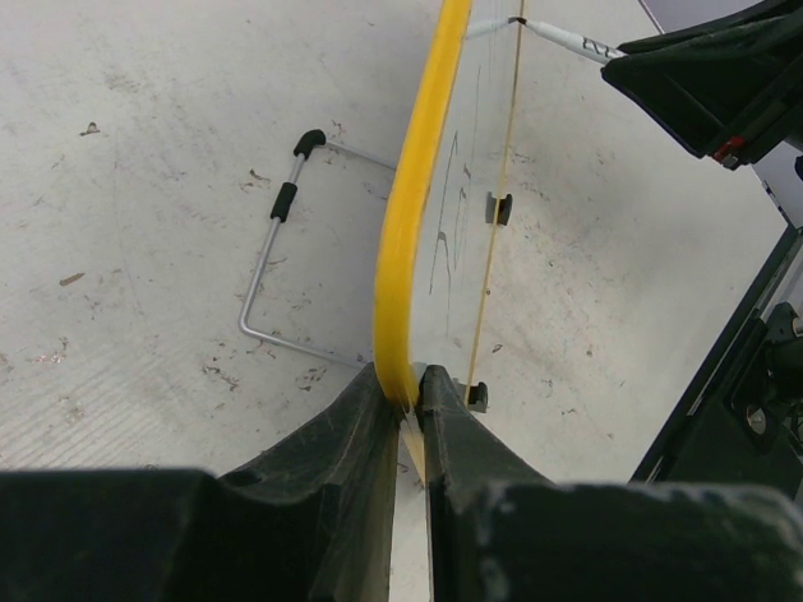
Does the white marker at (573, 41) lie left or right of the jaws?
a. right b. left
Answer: a
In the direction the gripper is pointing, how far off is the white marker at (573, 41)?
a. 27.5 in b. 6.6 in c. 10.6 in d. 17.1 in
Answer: c
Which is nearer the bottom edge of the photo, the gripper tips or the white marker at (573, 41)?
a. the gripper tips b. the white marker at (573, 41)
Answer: a
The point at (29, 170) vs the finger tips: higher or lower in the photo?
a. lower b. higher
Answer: b
